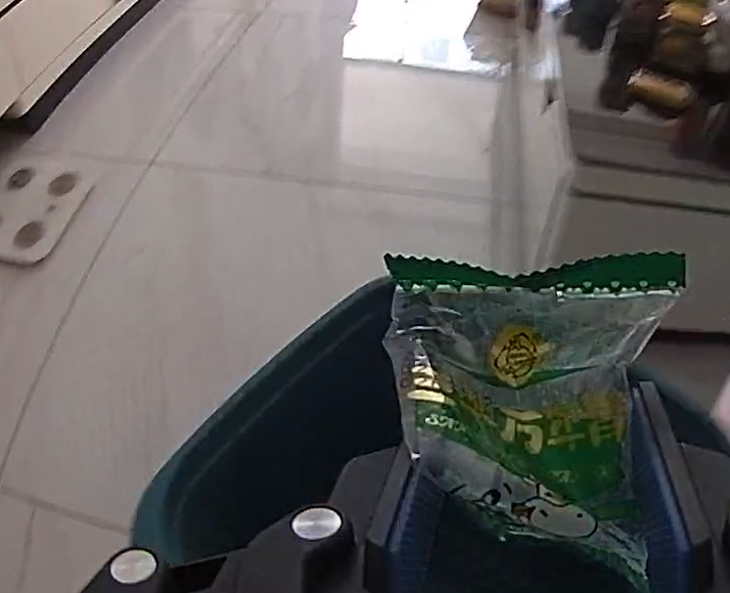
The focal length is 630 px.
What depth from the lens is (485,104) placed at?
1586mm

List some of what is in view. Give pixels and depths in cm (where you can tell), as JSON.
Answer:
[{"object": "flat wrapper", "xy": [520, 401], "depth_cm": 10.9}, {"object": "bin", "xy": [244, 483]}]

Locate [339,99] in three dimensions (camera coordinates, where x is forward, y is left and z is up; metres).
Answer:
(1.593, 0.079, 0.507)

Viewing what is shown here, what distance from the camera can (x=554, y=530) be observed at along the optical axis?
105mm

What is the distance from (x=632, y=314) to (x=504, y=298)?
23mm

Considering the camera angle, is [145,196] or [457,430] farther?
[145,196]

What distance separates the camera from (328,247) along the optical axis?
1236 millimetres

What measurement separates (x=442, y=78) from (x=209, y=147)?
2.233 feet

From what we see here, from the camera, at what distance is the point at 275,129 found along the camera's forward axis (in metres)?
1.500

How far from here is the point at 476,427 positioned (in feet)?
0.358

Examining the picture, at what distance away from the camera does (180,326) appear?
110.4cm

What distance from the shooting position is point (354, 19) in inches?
75.09

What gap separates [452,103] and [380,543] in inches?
63.37

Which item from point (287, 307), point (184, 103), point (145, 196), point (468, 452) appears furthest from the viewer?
point (184, 103)

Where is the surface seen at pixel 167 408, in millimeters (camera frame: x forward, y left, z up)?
(993, 333, -183)

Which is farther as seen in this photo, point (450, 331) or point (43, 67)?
point (43, 67)

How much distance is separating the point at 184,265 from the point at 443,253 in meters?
0.513

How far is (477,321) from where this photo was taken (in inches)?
4.36
